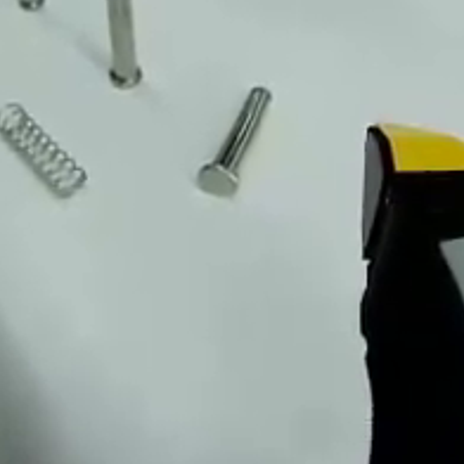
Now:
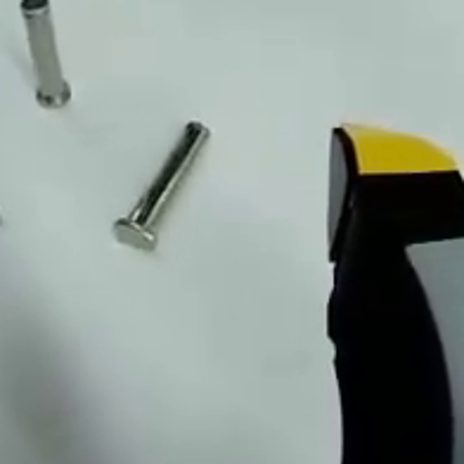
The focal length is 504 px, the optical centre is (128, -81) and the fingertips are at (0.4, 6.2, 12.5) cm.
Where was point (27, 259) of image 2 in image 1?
[115, 212]
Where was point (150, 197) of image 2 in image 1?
[228, 147]
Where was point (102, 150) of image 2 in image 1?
[175, 118]
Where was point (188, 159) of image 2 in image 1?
[256, 116]
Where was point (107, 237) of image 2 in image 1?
[189, 186]
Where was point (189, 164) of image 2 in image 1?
[258, 120]
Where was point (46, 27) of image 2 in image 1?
[125, 9]
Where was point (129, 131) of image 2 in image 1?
[198, 101]
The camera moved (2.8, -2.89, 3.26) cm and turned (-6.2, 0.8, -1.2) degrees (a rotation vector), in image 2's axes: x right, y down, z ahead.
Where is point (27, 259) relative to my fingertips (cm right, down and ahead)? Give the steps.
Same point in image 1: (115, 212)
Lens distortion: too large to triangulate
Depth by eye ≈ 15.0 cm
Right of the camera ≈ -3.7 cm
Down from the camera ≈ 12.4 cm
Offset = (right, down, depth) − fingertips = (-3.7, 12.4, 15.0) − (0.4, 6.2, 12.5) = (-4.1, 6.2, 2.5) cm
Would the fingertips close on that exact spot? no
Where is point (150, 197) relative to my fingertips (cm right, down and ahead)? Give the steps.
Same point in image 1: (228, 147)
Lens distortion: too large to triangulate
Depth by eye ≈ 16.7 cm
Right of the camera ≈ 0.8 cm
Down from the camera ≈ 10.4 cm
Offset = (right, down, depth) − fingertips = (0.8, 10.4, 16.7) − (0.4, 6.2, 12.5) = (0.4, 4.2, 4.2) cm
Would the fingertips close on that exact spot? no
